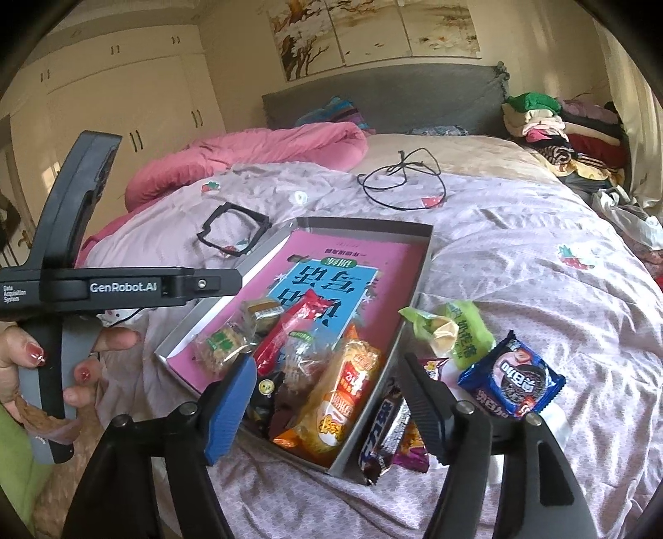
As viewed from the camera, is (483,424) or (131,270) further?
(131,270)

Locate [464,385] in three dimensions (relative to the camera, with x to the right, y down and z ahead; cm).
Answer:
(10.3, 7.3, 16.4)

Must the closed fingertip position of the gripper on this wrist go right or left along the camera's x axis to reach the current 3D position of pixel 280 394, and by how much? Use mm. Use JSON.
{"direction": "left", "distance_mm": 36}

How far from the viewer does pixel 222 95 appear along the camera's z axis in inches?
81.96

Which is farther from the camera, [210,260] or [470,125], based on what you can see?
[470,125]

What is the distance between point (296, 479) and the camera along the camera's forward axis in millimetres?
143

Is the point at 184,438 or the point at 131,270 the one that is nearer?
the point at 184,438

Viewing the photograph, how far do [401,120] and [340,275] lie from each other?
1.896 meters

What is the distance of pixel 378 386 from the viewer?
0.160 meters

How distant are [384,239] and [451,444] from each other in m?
0.306

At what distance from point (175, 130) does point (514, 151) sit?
2750 mm

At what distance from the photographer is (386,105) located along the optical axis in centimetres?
155.6

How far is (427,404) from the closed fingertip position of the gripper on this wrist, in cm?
6.1

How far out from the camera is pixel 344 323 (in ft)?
0.812

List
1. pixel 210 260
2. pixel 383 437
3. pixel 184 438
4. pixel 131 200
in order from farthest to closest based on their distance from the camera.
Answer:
pixel 131 200 → pixel 210 260 → pixel 383 437 → pixel 184 438

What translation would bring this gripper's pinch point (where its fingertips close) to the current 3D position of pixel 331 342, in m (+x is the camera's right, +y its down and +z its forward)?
(0.001, 0.002, 0.057)

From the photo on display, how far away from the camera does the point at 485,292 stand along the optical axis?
0.232 metres

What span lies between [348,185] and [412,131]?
1381mm

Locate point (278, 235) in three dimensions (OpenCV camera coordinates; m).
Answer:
(-0.078, -0.083, 0.379)

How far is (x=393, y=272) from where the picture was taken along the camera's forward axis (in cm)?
29.1

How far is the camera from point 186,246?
409 mm

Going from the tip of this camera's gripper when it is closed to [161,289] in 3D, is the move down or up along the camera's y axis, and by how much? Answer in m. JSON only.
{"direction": "up", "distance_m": 0.037}

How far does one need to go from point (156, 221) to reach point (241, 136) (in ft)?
2.286

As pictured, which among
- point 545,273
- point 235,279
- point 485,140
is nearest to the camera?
point 235,279

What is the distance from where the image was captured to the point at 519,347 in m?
0.152

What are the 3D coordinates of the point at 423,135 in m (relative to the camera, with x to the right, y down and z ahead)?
(0.639, -1.047, 1.403)

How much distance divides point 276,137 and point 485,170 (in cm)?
81.0
